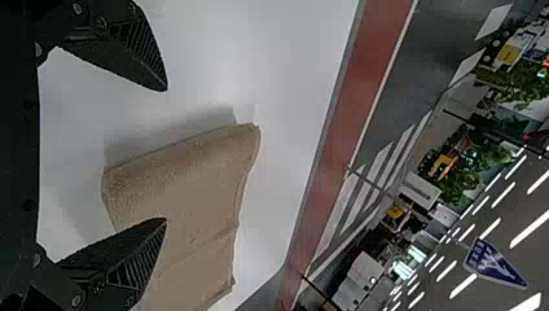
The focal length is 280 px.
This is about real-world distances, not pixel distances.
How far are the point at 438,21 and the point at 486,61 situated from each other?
17.430 feet

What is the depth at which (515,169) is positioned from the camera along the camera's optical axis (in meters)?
10.11

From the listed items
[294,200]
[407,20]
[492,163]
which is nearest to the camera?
[294,200]

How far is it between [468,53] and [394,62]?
3.86 metres

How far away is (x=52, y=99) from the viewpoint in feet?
0.64

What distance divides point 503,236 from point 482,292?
201.3 centimetres

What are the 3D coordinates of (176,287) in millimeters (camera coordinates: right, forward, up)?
(-141, 400, -191)

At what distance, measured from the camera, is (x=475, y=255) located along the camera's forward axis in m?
2.72

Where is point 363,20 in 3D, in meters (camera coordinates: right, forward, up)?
(0.632, 1.991, 0.960)

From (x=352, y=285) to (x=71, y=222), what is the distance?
921.5 centimetres

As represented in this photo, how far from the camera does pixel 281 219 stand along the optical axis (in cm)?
62.0

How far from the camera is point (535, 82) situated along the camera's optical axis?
679.9cm

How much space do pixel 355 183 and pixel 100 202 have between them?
174.47 inches

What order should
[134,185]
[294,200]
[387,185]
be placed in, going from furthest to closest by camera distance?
[387,185] → [294,200] → [134,185]

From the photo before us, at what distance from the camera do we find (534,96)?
6.92 meters

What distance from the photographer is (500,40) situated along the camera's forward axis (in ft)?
23.00

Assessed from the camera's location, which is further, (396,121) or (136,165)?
(396,121)

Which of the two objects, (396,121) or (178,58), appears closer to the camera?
(178,58)

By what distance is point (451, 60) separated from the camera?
478.8 cm

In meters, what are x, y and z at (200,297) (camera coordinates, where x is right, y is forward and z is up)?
(-0.125, 0.467, -0.240)

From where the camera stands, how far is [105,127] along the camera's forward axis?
0.23 meters

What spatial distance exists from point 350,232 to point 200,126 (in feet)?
22.24

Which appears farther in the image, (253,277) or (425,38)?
(425,38)
